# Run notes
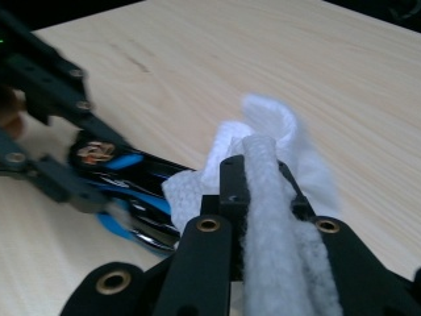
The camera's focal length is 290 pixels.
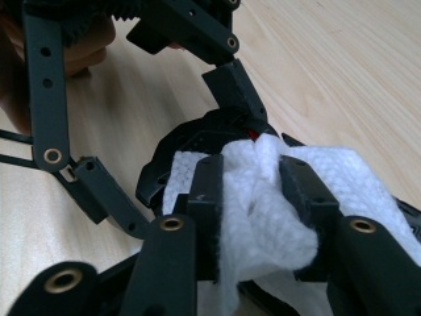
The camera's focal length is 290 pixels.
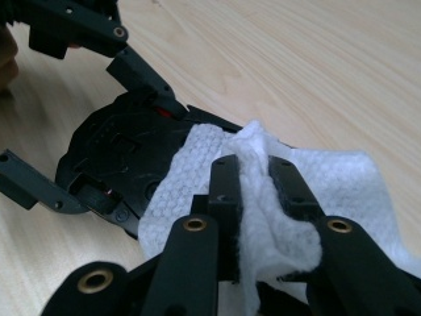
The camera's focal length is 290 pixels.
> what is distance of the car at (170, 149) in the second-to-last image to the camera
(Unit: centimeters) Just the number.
12.4
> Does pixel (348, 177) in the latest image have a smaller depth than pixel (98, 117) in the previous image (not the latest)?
Yep.
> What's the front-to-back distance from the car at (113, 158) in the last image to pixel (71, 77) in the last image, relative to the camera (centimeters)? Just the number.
8.1
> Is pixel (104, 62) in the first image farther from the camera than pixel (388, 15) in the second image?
Yep.
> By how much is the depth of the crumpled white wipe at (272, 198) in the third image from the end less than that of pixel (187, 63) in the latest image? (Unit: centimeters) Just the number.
15.2
